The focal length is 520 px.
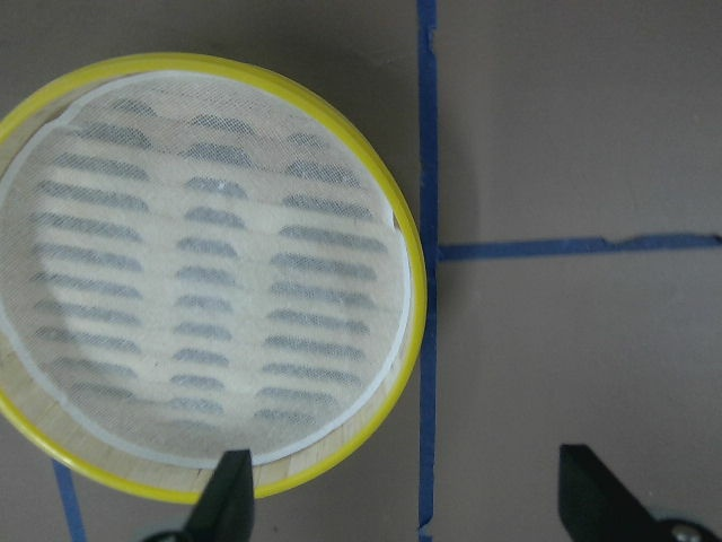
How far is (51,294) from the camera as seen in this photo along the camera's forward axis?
27.6cm

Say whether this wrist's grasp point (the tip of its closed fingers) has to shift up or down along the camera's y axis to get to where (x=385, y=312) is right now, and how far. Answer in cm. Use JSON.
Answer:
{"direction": "up", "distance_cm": 3.5}

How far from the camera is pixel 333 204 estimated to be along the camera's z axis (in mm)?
266

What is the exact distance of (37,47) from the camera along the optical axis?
10.46 inches

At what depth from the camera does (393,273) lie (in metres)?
0.28

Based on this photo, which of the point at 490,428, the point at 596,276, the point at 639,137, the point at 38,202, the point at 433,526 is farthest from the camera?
the point at 433,526

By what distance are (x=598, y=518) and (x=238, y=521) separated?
8.7cm

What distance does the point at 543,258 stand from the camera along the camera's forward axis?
0.31 m

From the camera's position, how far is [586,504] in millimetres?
129

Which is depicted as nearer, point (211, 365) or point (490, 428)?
point (211, 365)

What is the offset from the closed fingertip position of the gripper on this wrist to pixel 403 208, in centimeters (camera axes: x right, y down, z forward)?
(0.7, -8.7, 8.3)

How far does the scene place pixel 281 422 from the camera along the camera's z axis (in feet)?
1.00

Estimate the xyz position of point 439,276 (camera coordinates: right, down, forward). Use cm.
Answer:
(4.5, 0.3, 31.0)

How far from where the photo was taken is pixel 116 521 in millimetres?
356

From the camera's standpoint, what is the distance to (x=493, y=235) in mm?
303

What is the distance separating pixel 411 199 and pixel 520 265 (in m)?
0.08

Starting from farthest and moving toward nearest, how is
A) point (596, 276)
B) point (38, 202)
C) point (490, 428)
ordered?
point (490, 428) > point (596, 276) > point (38, 202)

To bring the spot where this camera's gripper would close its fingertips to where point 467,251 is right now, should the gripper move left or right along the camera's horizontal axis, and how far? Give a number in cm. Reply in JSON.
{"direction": "right", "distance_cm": 4.9}

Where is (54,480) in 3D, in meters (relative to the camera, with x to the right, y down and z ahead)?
(-0.204, 0.138, 0.345)

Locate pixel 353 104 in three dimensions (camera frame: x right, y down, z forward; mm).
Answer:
(-5, -89, 279)

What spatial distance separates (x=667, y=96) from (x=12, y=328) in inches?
14.52

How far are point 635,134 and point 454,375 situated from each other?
17.4cm

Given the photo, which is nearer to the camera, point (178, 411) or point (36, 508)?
point (178, 411)

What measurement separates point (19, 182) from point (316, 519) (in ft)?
0.90

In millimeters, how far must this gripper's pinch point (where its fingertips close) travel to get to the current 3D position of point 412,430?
188

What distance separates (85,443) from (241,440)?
83mm

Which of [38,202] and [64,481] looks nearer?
[38,202]
